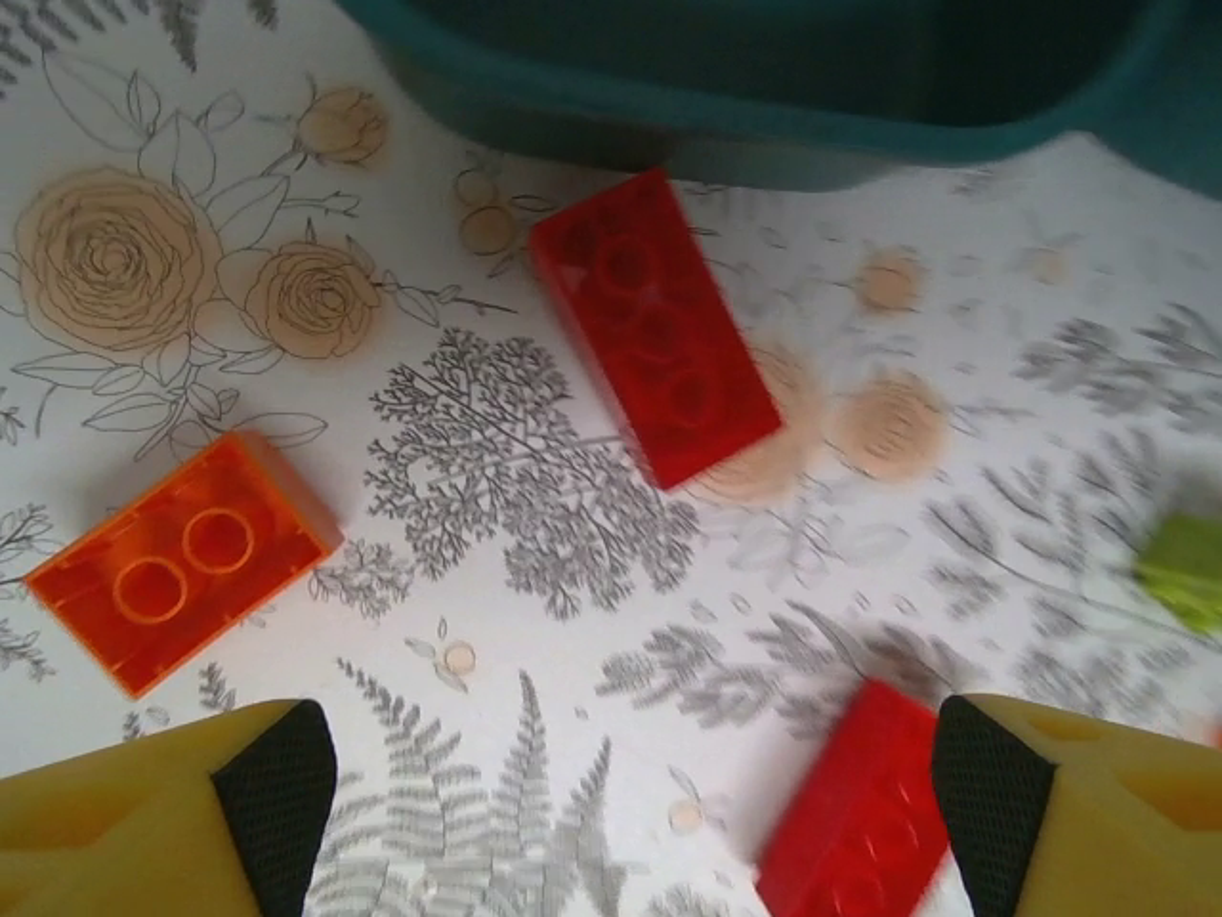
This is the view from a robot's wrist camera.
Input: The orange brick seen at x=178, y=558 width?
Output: approximately 3.0 centimeters
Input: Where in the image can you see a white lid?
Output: no white lid in this image
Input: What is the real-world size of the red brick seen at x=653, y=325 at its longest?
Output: approximately 6.3 centimeters
